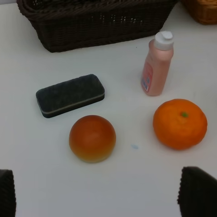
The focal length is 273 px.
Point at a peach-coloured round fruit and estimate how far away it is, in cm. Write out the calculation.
Pixel: (92, 138)
Edge pixels: (68, 138), (116, 138)
Span in the image = 116 - 68 = 48 px
Physical span ≈ 6.1 cm
Depth = focal length · physical span / span in the image = 273 · 6.1 / 48 = 34.7 cm
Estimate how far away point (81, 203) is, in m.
0.332
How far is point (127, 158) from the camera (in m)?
0.372
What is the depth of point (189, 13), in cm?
59.6
